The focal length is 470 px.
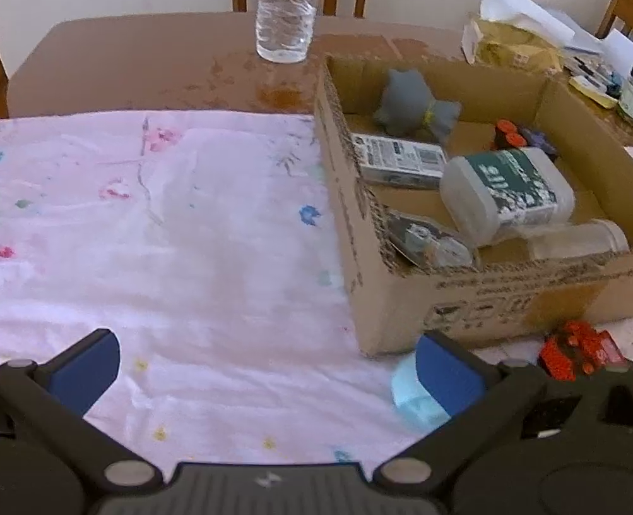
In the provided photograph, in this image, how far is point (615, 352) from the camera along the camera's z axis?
0.837 ft

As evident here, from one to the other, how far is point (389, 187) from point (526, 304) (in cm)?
14.3

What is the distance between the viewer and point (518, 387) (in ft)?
0.288

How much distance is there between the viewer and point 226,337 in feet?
0.858

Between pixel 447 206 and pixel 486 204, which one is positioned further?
pixel 447 206

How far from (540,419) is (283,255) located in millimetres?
234

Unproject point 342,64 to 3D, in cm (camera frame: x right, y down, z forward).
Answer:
(2.5, -16.4, 38.1)

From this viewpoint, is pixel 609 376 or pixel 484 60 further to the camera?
pixel 484 60

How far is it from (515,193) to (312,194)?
151 millimetres

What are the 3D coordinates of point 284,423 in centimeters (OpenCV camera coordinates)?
(-1.5, 8.6, 23.4)

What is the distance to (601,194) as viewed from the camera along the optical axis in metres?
0.367

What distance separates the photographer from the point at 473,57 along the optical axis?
0.559m

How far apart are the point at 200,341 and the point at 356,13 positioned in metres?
1.167

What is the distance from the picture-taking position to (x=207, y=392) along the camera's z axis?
23.7 cm

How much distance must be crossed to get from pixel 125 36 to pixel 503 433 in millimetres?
620

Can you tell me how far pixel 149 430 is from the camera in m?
0.217

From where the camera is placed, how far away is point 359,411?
0.245m

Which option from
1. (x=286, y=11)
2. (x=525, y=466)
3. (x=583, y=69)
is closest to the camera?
(x=525, y=466)

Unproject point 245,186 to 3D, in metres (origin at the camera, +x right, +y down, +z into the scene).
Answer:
(-0.054, -0.053, 0.350)

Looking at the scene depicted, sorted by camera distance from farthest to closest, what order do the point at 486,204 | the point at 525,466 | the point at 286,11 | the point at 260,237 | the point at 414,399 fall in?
the point at 286,11 > the point at 260,237 > the point at 486,204 > the point at 414,399 > the point at 525,466

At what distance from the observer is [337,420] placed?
24.0 cm

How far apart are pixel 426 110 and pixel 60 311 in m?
0.319

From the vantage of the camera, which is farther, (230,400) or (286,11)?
(286,11)
